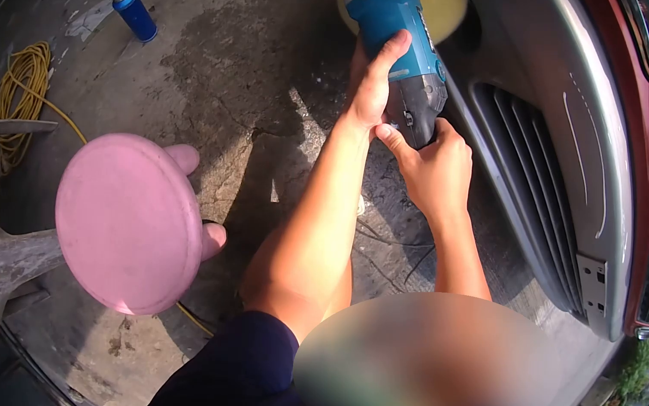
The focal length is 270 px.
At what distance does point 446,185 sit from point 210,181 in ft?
1.722

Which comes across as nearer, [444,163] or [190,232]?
[444,163]

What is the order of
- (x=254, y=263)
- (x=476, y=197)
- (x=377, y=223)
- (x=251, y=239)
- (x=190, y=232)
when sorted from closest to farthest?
1. (x=190, y=232)
2. (x=254, y=263)
3. (x=251, y=239)
4. (x=377, y=223)
5. (x=476, y=197)

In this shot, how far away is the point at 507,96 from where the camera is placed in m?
0.343

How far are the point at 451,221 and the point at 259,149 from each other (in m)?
0.487

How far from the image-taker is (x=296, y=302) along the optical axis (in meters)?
0.298

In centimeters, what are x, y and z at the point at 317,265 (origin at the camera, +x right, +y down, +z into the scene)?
(-0.9, 7.8, 32.3)

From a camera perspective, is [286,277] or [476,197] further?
[476,197]

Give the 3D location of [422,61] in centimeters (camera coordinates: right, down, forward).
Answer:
(11.1, -15.9, 25.3)

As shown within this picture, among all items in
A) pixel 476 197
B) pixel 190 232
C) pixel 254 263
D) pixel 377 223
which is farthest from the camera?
pixel 476 197

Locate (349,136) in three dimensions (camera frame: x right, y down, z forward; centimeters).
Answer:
(3.0, -7.9, 30.8)

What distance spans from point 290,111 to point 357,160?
0.373 m

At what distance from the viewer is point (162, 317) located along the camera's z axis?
0.606 m

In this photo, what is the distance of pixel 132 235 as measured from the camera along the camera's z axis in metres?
0.312

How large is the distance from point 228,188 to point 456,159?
0.511 metres

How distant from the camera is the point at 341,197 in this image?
0.325 metres

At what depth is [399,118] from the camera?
29.5 centimetres

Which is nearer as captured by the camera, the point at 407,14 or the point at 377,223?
the point at 407,14

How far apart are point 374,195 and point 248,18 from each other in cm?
60.1

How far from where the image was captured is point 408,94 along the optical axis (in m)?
0.272

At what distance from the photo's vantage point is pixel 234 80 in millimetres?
583

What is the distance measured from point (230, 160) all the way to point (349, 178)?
0.386 meters

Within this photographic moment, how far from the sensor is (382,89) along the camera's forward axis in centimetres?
27.3
